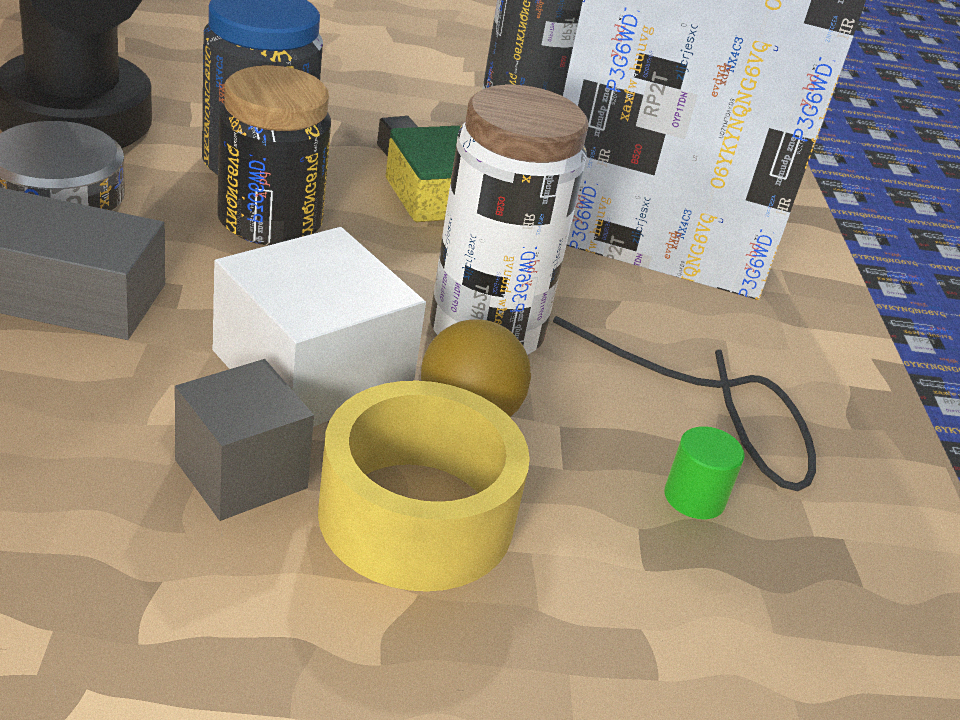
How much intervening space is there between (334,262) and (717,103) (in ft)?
0.875

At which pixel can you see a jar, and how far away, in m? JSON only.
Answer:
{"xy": [509, 210], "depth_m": 0.640}

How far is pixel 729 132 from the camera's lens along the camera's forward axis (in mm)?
749

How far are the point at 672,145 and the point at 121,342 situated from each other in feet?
1.193

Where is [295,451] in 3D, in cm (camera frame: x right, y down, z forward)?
(-9.0, 4.5, 57.9)

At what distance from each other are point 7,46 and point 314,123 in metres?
0.360

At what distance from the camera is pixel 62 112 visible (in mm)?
802

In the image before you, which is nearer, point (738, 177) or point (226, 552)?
point (226, 552)

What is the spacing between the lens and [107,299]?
657 mm

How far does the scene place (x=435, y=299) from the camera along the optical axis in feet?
2.321

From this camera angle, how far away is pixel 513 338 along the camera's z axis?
25.07 inches

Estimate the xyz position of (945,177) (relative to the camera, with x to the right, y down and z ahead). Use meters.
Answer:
(1.036, -0.406, 2.637)

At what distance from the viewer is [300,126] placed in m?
0.723

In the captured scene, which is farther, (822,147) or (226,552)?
(822,147)

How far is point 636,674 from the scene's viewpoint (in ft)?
1.768

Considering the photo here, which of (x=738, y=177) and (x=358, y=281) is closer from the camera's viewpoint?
(x=358, y=281)

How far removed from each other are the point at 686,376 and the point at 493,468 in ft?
0.582

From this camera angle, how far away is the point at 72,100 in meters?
0.814
